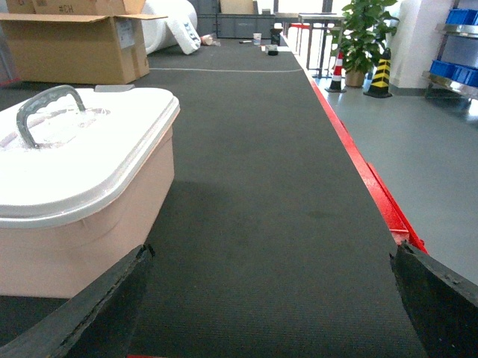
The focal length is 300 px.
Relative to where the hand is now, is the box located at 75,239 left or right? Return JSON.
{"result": "left"}
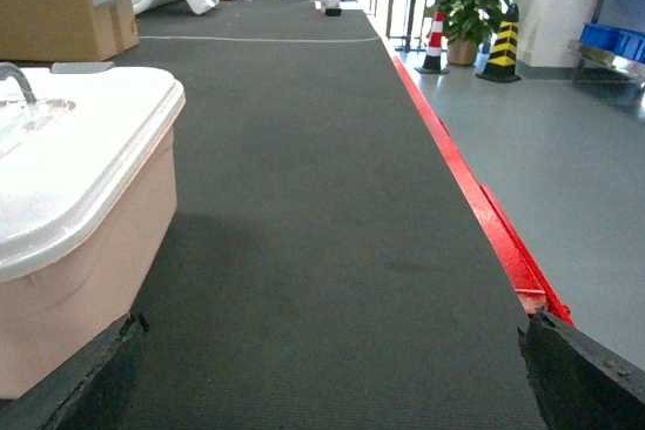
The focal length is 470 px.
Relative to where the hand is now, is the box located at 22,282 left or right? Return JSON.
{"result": "left"}
